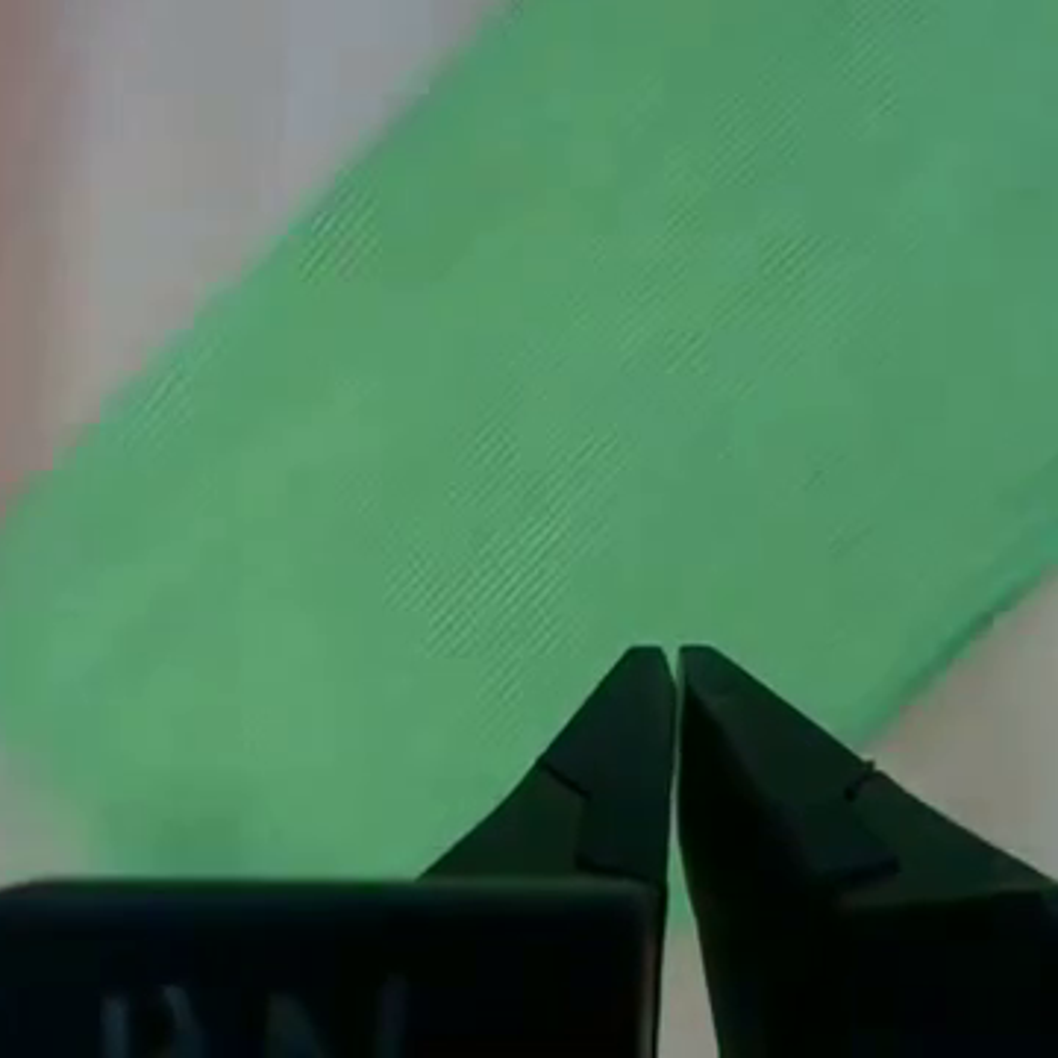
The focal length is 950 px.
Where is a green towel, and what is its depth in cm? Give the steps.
Location: (756, 318)
Opposite edges: (453, 67), (966, 641)
Span in pixels = √((966 - 453)² + (641 - 67)²) = 770 px
Physical span ≈ 16.0 cm
Distance = focal length · physical span / span in pixels = 950 · 16.0 / 770 = 19.7 cm
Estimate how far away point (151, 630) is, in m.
0.199
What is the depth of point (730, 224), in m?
0.194
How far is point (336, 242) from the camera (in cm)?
20.5
